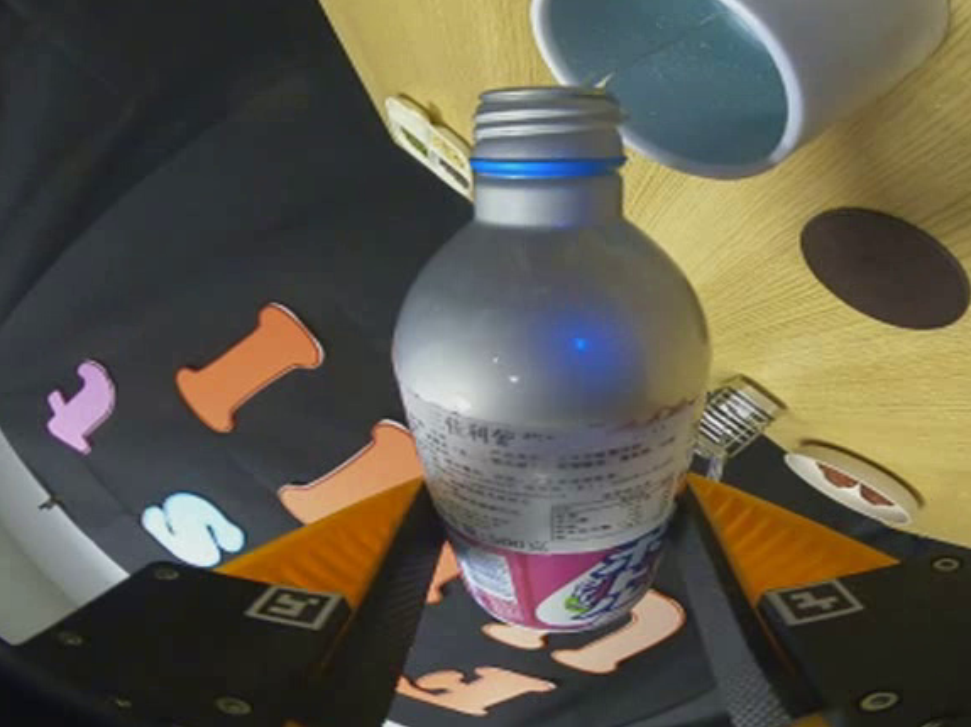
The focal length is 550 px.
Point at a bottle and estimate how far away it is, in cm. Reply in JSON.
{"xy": [552, 371], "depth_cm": 8.8}
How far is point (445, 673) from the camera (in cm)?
66.2
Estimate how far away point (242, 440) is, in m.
0.702
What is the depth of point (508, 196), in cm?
9.4
